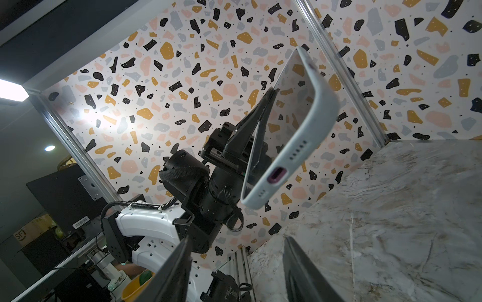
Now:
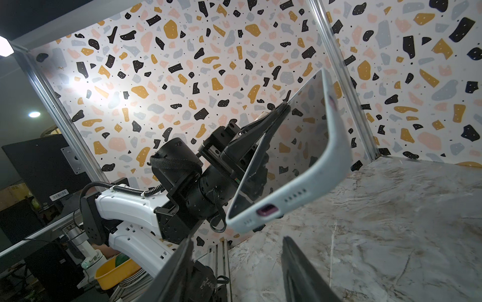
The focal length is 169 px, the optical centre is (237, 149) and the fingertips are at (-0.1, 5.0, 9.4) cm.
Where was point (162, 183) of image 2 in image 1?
[175, 196]
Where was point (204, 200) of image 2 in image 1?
[217, 202]
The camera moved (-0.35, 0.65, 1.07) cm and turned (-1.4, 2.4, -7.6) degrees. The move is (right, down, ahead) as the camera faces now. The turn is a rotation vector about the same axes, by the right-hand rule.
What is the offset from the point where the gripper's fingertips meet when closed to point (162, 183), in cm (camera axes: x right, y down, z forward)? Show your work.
Same point in image 1: (175, 196)
Lens distortion: small
Corrected for the turn = (175, 196) rotated by (1.4, -2.4, 7.6) degrees = (162, 183)
Shift in x = 162 - 162 = 0 px, too small to triangulate
Depth by eye ≈ 27.8 cm
Right of the camera ≈ -12.3 cm
Down from the camera ≈ 5.3 cm
From the fingertips = (right, down, depth) - fingertips = (-12.3, 5.3, 27.8) - (-0.1, 5.0, 9.4) = (-12.2, 0.3, 18.4) cm
Between the fingers? no
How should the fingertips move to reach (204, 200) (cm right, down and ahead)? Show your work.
Same point in image 1: (217, 202)
Lens distortion: small
Corrected for the turn = (217, 202) rotated by (1.4, -2.4, 7.6) degrees = (203, 194)
Shift in y = 194 - 200 = -6 px, too small to triangulate
Depth by eye ≈ 24.4 cm
Right of the camera ≈ -4.7 cm
Down from the camera ≈ 6.9 cm
From the fingertips = (right, down, depth) - fingertips = (-4.7, 6.9, 24.4) - (-0.1, 5.0, 9.4) = (-4.6, 1.9, 15.0) cm
Between the fingers? no
